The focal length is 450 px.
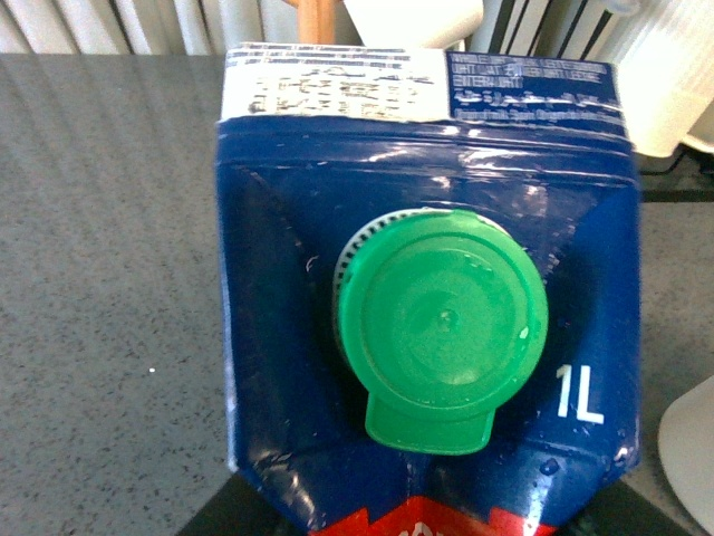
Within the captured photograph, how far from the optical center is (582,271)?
0.227 ft

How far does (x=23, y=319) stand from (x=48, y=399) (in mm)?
62

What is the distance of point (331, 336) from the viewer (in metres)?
0.066

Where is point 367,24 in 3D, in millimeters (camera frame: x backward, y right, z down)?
(-241, 6, -136)

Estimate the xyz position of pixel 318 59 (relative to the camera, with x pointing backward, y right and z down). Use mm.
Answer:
(-73, -6, -36)

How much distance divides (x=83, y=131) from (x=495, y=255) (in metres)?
0.449

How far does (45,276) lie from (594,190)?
0.330 m

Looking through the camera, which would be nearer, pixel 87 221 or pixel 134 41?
pixel 87 221

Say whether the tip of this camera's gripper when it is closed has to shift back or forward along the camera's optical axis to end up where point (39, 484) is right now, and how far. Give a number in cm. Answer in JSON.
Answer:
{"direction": "forward", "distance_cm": 11.1}

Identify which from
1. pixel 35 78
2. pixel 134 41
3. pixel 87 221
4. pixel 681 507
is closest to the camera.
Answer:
pixel 681 507

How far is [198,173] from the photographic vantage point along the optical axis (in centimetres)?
36.9

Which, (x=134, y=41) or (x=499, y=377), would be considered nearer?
(x=499, y=377)

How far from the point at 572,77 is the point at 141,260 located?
11.69 inches

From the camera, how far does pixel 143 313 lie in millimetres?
279

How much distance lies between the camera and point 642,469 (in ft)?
0.780

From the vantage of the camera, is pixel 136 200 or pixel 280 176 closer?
pixel 280 176

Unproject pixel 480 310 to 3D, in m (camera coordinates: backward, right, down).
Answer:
(-0.061, 0.017, 0.005)

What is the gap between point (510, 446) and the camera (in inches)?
2.69

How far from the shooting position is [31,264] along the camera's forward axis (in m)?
0.298

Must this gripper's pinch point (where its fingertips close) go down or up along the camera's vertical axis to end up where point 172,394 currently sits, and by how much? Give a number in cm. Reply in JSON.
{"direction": "down", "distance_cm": 4.5}

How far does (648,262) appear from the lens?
33.5 cm

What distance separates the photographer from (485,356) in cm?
6.2

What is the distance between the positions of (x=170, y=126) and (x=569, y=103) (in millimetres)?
411

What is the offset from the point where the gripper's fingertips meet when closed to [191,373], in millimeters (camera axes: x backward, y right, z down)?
(-153, -104, 35)

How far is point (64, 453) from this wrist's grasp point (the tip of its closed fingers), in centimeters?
20.9

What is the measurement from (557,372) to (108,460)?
232mm

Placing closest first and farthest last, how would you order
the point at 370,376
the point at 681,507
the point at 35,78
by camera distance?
the point at 370,376
the point at 681,507
the point at 35,78
